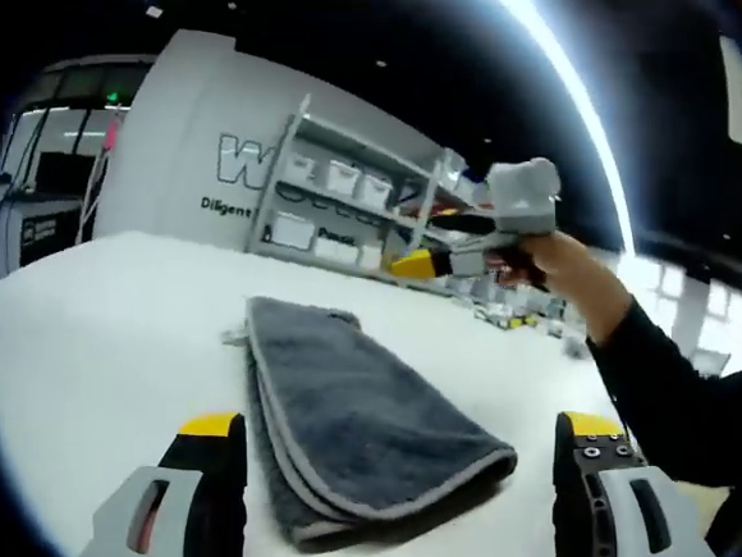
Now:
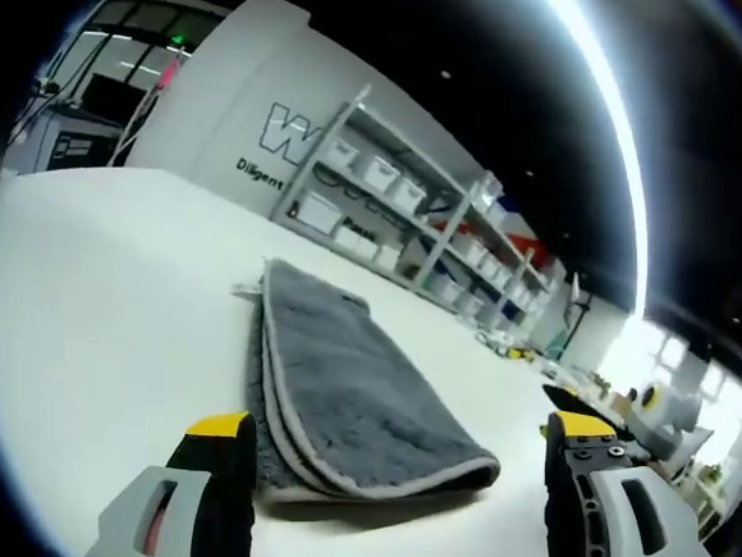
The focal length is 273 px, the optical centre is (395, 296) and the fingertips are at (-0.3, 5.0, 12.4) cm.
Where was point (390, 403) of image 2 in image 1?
[393, 418]
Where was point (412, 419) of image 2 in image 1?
[417, 429]
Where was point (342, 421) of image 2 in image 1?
[347, 449]
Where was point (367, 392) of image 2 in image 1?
[368, 412]
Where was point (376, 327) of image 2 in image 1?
[368, 340]
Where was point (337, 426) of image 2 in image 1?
[344, 455]
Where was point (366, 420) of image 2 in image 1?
[371, 442]
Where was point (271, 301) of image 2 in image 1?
[259, 341]
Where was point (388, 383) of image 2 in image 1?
[388, 397]
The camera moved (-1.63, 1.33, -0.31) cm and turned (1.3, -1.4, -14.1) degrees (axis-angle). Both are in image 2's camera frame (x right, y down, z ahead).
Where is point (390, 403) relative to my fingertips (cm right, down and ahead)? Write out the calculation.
Same point in image 1: (393, 418)
Lens distortion: too large to triangulate
Depth ≈ 19.6 cm
Right of the camera ≈ -0.4 cm
Down from the camera ≈ 8.1 cm
From the fingertips = (right, down, depth) − fingertips = (-0.4, 8.1, 19.6) − (-0.3, 5.0, 12.4) = (-0.1, 3.1, 7.2) cm
Would closing now pinch that exact spot? no
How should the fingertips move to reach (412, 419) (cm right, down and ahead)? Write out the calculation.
Same point in image 1: (417, 429)
Lens distortion: too large to triangulate
Depth ≈ 18.6 cm
Right of the camera ≈ 1.2 cm
Down from the camera ≈ 9.0 cm
From the fingertips = (right, down, depth) − fingertips = (1.2, 9.0, 18.6) − (-0.3, 5.0, 12.4) = (1.5, 4.0, 6.2) cm
Would closing now pinch that exact spot? no
